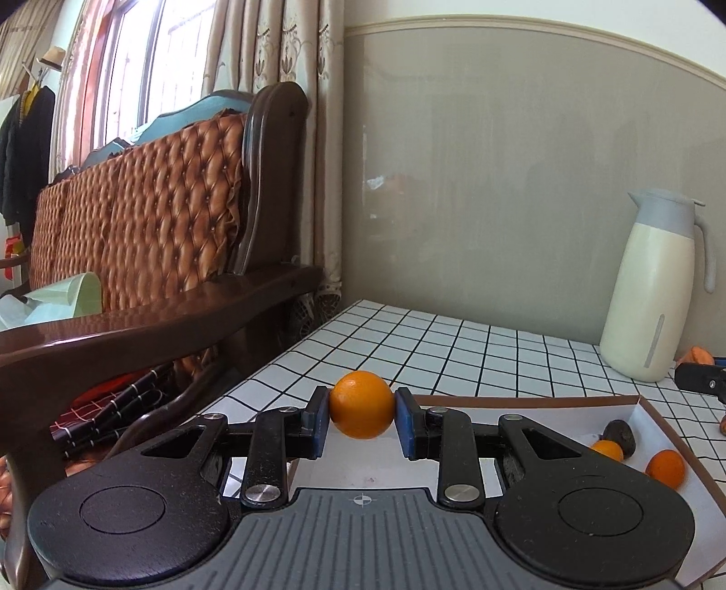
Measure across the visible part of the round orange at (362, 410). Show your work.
Physical size ≈ 3.0 cm
Endpoints: (362, 371), (362, 439)
Apparent size = 439 - 371 = 68 px
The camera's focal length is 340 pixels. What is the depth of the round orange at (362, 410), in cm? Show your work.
Distance = focal length × physical size / apparent size = 340 × 3.0 / 68 = 15.0 cm
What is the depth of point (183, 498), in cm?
5.3
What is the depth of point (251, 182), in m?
0.491
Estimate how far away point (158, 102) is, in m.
0.928
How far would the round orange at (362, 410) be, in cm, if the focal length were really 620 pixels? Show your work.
Distance = focal length × physical size / apparent size = 620 × 3.0 / 68 = 27.4 cm
